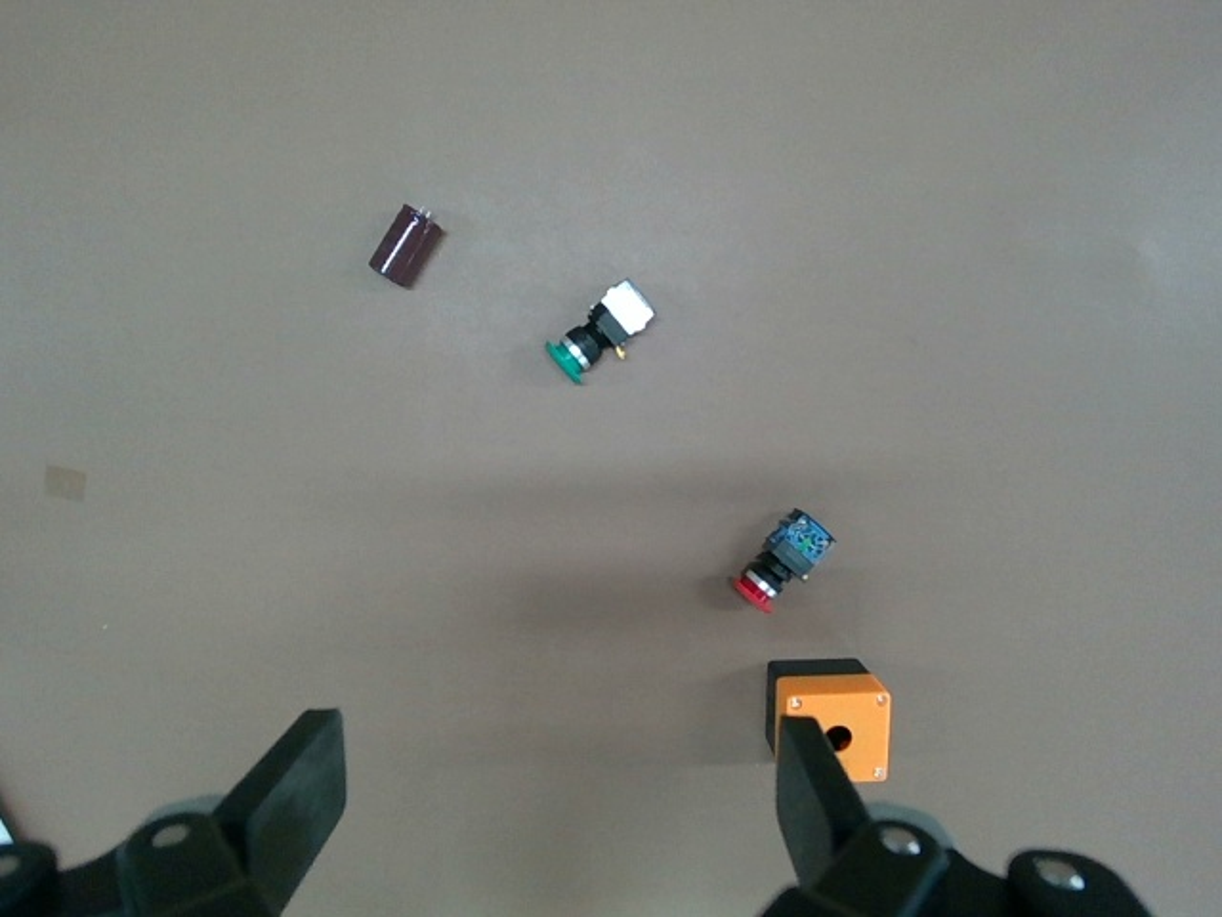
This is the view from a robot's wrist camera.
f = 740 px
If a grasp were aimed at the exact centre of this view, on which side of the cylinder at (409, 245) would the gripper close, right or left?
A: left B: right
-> B: right
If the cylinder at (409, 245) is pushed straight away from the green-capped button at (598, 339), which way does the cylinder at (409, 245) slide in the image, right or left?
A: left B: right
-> A: left
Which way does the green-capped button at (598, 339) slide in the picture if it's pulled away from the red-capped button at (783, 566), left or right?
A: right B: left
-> B: left
